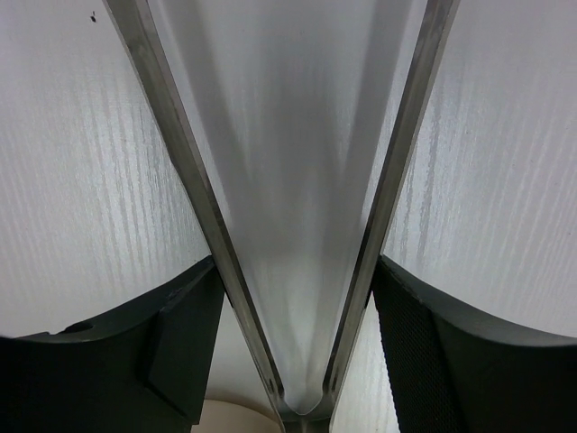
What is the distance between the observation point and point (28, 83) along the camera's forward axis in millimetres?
122

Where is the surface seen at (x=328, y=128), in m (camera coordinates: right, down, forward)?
(0.013, -0.033, 0.130)

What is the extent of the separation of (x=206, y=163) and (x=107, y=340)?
0.083 m

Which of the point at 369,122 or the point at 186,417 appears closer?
the point at 186,417

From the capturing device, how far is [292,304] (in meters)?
0.160

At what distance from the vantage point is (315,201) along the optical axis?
0.141 metres

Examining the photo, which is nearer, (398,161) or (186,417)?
(186,417)

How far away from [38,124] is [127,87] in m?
0.037

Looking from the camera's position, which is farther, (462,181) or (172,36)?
(462,181)

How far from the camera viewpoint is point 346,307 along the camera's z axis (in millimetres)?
161

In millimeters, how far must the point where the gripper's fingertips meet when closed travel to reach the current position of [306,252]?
7

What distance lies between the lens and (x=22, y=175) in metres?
0.135

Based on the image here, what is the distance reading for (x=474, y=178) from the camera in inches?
5.44

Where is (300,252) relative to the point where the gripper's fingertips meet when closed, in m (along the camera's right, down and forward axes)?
(0.002, -0.004, 0.000)

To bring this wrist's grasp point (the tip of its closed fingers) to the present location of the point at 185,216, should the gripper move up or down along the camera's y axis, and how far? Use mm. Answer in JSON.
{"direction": "up", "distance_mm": 20}

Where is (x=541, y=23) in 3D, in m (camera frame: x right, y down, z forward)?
(0.084, -0.065, 0.118)

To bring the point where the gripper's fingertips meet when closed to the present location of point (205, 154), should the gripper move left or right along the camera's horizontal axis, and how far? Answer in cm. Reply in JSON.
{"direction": "left", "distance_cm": 3.4}

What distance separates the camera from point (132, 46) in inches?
4.63

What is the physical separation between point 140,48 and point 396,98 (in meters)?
0.090

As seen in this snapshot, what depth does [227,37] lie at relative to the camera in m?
0.118

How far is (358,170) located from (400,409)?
0.272 ft

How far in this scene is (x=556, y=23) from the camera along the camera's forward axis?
0.385 feet

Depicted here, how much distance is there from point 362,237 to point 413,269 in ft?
0.093

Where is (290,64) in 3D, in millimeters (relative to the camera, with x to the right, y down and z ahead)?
(-1, -53, 121)
